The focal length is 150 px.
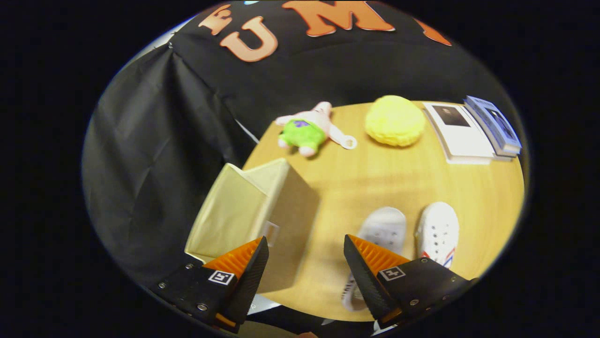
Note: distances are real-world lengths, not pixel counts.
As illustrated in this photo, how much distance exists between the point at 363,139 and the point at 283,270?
16.34 inches

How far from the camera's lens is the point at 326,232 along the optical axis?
0.303 meters

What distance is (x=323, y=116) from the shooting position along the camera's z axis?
1.405ft

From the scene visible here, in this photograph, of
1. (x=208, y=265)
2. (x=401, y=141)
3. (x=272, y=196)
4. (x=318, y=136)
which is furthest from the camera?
(x=318, y=136)

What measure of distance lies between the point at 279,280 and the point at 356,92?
2.392 feet

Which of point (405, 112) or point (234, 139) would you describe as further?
point (234, 139)

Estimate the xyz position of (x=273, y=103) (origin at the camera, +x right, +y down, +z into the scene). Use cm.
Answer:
(-16.1, -42.7, 70.9)

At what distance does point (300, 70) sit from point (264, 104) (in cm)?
31.0

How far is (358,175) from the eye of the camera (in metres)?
0.347

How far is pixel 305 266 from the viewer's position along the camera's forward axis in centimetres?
27.6

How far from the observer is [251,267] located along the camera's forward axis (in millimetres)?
85

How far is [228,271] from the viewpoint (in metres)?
0.076

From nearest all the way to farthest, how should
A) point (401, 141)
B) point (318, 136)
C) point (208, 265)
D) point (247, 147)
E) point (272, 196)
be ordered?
point (208, 265)
point (272, 196)
point (401, 141)
point (318, 136)
point (247, 147)

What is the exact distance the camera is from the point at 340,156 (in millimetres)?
406

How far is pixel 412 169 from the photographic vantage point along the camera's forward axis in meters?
0.290

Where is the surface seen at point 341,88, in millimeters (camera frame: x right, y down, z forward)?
(153, -413, 528)

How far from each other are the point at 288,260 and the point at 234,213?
0.622 feet

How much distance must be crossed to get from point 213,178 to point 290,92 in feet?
2.287

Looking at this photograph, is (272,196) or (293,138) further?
(293,138)

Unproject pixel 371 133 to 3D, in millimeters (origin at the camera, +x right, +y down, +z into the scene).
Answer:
(167, -119, 346)

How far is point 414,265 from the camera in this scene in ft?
0.202

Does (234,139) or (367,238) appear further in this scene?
(234,139)

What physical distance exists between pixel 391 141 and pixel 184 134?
3.095 feet
